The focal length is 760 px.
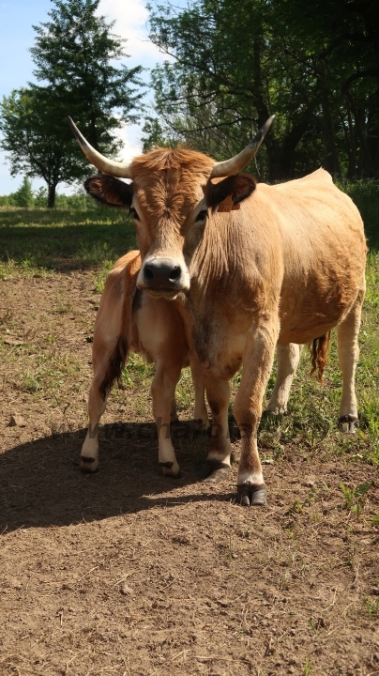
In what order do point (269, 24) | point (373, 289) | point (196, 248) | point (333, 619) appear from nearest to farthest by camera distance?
1. point (333, 619)
2. point (196, 248)
3. point (373, 289)
4. point (269, 24)

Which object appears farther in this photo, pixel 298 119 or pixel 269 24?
pixel 298 119

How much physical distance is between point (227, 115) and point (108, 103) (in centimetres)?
551

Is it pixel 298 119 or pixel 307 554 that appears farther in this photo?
pixel 298 119

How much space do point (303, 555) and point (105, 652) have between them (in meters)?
1.39

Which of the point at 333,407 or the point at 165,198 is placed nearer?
the point at 165,198

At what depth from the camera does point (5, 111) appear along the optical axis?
2098 inches

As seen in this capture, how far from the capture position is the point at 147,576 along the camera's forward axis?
427 centimetres

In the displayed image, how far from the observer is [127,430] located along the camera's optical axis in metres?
6.80

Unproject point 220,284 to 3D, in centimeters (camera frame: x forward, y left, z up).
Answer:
(543, -23, 39)

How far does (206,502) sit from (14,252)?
8.73 meters

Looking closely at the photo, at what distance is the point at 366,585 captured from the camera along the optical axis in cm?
410

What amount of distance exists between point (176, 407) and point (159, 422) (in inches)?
60.0

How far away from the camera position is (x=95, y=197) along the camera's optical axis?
552cm

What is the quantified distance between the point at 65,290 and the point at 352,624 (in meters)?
7.77

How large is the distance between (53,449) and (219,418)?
4.96 feet

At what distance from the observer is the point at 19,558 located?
4.56 m

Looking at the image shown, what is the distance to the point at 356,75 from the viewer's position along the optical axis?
20.8 m

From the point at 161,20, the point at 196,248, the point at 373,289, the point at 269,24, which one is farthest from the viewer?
the point at 161,20

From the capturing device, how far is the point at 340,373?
8258 millimetres

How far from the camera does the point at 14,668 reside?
3.44 meters

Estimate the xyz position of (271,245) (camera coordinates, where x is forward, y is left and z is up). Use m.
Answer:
(5.63, -0.61, 0.69)

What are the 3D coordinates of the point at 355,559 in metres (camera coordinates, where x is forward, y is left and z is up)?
(4.39, -0.96, -1.28)
